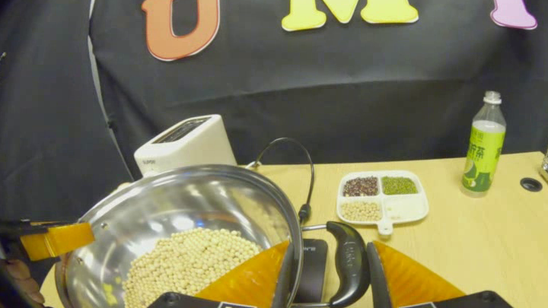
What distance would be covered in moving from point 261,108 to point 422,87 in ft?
1.42

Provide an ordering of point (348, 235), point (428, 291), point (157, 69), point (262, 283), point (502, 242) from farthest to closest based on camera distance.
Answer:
point (157, 69), point (502, 242), point (348, 235), point (262, 283), point (428, 291)

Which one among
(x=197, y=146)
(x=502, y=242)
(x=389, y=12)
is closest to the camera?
(x=502, y=242)

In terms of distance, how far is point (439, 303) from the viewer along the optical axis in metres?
0.06

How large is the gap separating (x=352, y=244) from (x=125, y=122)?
79.2 cm

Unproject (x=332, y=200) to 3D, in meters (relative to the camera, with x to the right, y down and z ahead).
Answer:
(0.106, 0.098, 0.432)

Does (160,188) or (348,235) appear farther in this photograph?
(160,188)

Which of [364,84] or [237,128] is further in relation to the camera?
[237,128]

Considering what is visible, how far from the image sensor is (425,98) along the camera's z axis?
0.52 metres

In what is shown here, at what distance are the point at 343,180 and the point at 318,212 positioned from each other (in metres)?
0.10

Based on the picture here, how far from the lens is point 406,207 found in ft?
1.15

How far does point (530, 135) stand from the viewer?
0.43 meters

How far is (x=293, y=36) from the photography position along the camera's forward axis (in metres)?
0.57

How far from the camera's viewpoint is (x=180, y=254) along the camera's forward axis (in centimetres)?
22.4

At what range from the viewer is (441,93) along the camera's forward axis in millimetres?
498

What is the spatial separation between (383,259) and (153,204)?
0.863ft

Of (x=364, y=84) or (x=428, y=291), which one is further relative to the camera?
(x=364, y=84)

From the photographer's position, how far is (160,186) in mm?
274

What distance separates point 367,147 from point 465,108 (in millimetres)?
306

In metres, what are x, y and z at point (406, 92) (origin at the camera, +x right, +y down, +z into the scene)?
(0.327, -0.179, 0.530)

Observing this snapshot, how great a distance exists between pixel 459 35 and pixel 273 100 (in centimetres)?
54.1

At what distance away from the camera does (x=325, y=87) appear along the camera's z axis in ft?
1.95

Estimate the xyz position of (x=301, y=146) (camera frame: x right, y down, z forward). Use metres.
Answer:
(0.075, -0.024, 0.678)
